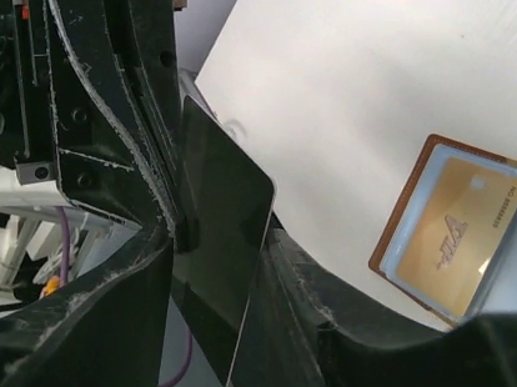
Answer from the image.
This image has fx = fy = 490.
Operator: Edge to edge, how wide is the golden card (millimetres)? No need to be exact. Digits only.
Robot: 50
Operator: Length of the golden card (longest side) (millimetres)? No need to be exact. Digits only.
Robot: 86
